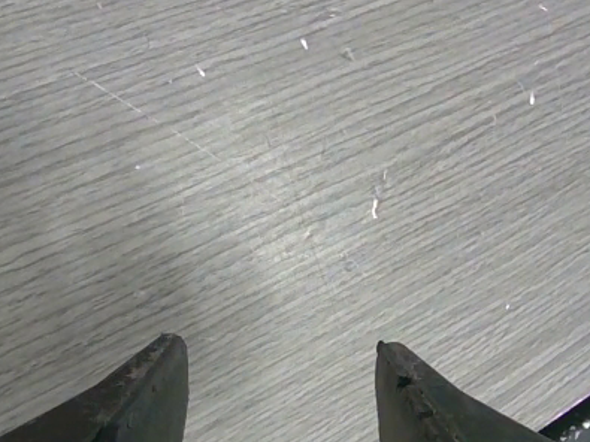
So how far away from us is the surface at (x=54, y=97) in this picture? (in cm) 17.2 centimetres
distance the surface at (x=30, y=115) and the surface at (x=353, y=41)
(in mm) 100 millimetres
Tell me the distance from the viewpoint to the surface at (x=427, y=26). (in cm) 22.1 centimetres
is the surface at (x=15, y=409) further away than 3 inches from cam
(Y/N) Y
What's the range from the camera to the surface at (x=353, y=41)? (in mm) 210 millimetres
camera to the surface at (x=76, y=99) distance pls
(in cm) 17.4 centimetres
